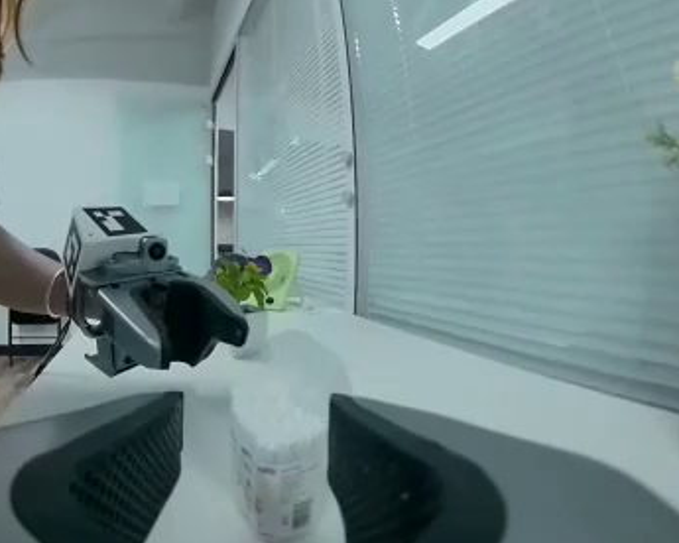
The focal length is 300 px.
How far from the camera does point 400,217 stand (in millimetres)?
708

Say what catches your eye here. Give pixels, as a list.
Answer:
- clear lid (294, 362)
- tub (276, 463)

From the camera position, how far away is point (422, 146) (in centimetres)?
64.7

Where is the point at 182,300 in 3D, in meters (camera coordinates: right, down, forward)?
(-0.135, 0.027, 0.235)

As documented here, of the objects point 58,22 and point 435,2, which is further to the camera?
point 58,22

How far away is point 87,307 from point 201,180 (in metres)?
2.429

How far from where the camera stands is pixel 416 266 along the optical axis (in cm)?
66.8

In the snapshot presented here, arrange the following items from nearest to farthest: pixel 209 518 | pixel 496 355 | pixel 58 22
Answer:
pixel 209 518
pixel 496 355
pixel 58 22

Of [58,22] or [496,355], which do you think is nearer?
[496,355]

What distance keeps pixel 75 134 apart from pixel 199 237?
1422mm

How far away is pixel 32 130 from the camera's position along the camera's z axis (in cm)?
143.9

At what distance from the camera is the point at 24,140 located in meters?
1.414

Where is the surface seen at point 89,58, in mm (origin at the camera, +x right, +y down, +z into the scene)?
(-2033, -1896, 1597)

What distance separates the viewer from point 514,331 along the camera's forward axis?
0.486 metres

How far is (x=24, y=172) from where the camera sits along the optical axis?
1.459m

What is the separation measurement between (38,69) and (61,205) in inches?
51.64

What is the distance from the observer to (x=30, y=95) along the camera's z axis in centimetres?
136.5

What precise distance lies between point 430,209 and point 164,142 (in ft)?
7.768
